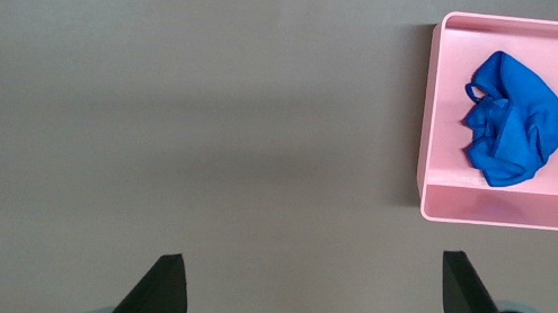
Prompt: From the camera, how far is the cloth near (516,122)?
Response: 0.546 m

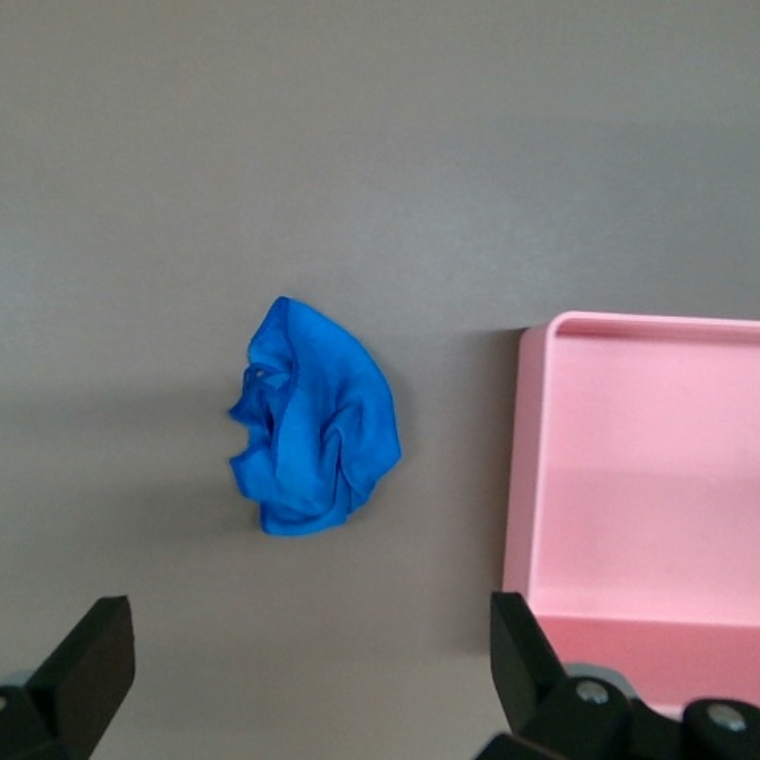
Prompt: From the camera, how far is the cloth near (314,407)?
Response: 0.432 m

